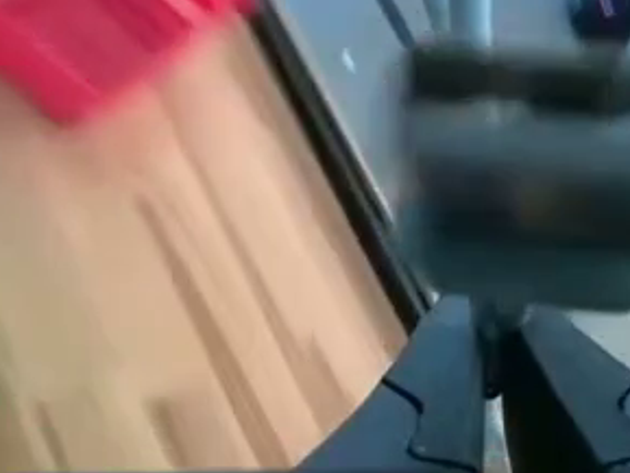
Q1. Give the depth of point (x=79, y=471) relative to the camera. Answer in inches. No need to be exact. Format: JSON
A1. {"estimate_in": 14}

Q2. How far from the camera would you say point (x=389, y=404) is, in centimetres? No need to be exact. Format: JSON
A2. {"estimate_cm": 7}

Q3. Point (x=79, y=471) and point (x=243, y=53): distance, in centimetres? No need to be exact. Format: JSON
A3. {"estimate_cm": 31}

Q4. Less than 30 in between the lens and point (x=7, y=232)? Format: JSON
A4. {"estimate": true}

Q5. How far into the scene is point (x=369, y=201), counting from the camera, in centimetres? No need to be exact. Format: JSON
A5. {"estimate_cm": 52}

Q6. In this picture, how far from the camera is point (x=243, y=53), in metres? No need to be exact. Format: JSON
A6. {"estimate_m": 0.53}

